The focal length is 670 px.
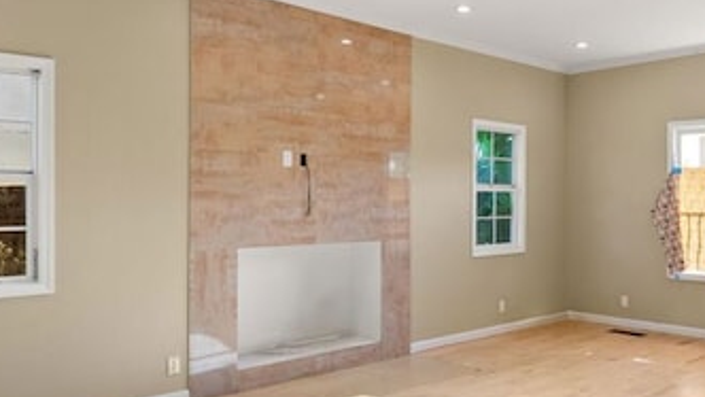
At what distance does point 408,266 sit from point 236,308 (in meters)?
1.67

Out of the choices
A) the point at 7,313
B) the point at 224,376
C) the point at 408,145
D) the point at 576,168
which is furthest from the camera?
the point at 576,168

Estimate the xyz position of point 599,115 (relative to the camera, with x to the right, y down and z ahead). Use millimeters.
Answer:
(2782, -934, 7132)

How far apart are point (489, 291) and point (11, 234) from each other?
13.8 feet

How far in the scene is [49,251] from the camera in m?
4.27

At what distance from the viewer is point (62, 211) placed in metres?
4.32

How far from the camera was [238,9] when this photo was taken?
503 centimetres

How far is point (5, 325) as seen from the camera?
4147 mm

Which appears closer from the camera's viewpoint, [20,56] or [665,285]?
[20,56]

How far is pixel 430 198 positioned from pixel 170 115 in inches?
98.9

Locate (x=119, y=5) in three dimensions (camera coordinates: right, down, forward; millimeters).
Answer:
(-1436, -1230, 4536)

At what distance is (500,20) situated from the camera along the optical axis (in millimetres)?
5624

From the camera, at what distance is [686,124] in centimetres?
631

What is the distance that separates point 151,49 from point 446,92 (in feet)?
9.14

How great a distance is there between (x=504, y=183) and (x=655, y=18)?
2393 millimetres

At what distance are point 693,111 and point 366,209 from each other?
3461 millimetres

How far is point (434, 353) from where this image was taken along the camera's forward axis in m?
6.02

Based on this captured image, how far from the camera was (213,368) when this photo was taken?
4913mm

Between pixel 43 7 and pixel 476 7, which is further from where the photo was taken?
pixel 476 7

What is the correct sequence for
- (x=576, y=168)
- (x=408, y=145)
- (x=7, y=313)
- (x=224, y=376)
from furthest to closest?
(x=576, y=168), (x=408, y=145), (x=224, y=376), (x=7, y=313)

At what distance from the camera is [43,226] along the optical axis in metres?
4.26

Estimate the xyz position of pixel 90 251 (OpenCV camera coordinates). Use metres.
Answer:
(-1.57, 0.33, 4.43)

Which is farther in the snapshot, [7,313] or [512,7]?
[512,7]
